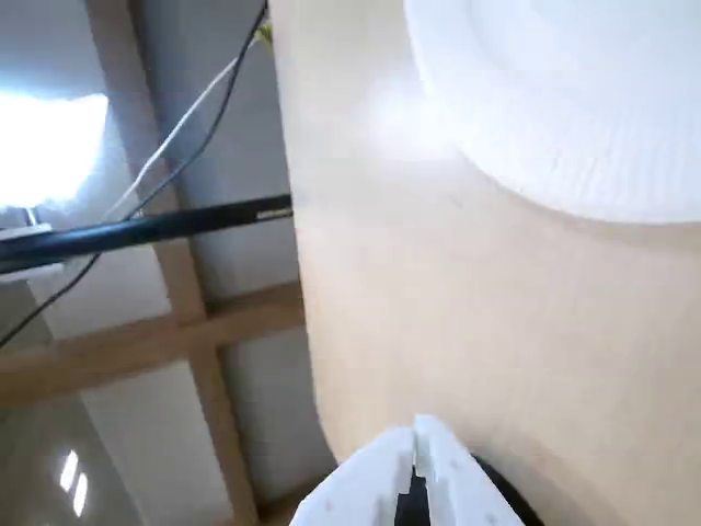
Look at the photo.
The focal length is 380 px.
### How far does the spot at (539, 507) lie from the point of view of this shot (metres)?
0.165 metres.

### please estimate depth for the spot at (505, 470)
I need it in metres.
0.179 metres.

### Can you measure the spot at (505, 470) to the spot at (539, 507) (metres)?
0.019 metres.

